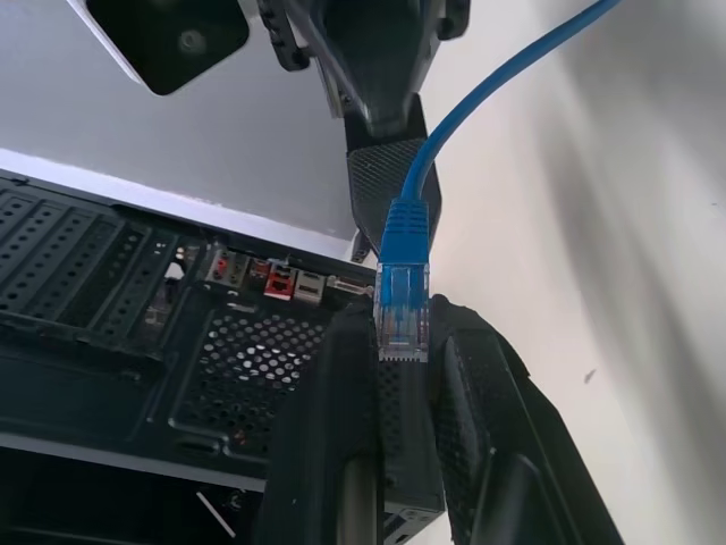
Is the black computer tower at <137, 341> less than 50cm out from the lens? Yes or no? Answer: Yes
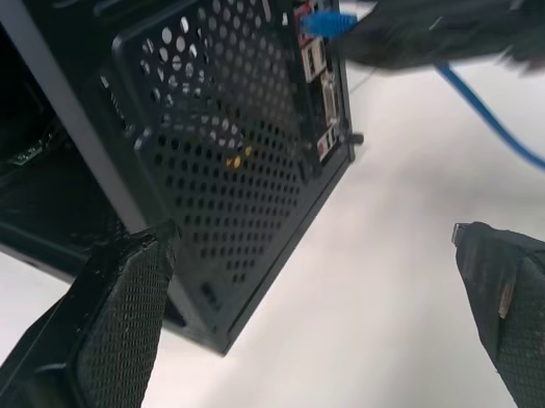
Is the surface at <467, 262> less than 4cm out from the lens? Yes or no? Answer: No
